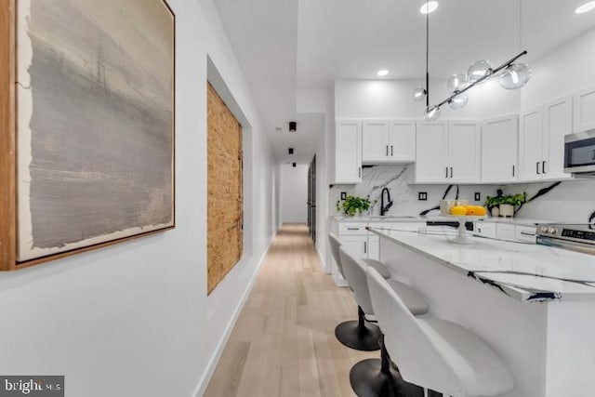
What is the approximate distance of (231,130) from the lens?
302 cm

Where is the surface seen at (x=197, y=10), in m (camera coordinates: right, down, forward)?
(-0.57, -1.08, 1.56)

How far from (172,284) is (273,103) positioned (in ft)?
10.1

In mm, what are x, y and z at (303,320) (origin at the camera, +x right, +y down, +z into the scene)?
(59, 1181, 2625)

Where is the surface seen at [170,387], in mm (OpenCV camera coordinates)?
(-583, 867, 1243)

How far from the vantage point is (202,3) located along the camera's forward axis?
1.63 meters

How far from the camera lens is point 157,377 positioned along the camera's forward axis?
1.13 meters

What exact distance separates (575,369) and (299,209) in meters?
10.7

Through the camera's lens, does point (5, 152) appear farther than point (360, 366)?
No

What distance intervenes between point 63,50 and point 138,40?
356 millimetres

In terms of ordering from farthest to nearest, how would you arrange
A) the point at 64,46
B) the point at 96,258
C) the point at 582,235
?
1. the point at 582,235
2. the point at 96,258
3. the point at 64,46

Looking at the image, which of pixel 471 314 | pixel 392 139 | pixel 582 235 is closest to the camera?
pixel 471 314

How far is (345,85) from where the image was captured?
12.5 ft

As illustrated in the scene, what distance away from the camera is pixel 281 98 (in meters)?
3.60

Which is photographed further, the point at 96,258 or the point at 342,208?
the point at 342,208

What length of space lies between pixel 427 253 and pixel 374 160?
8.41 ft

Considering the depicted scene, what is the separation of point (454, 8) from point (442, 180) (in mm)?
2040

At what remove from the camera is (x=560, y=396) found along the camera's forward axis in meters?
0.83

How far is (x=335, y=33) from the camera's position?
8.97ft

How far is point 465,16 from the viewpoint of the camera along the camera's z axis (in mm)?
2459

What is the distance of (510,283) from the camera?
86 centimetres

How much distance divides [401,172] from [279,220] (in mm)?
6766

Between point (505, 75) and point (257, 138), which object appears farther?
point (257, 138)
